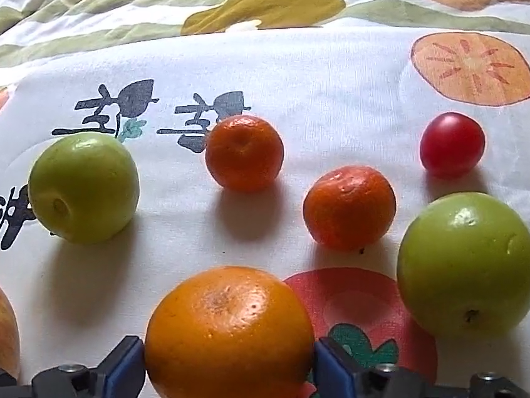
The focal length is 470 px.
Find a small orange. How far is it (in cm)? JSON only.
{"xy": [230, 338], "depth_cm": 12.1}
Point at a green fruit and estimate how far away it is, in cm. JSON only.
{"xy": [467, 261], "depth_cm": 13.7}
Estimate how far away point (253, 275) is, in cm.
13.8
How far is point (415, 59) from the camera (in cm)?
26.1
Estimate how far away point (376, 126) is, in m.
0.236
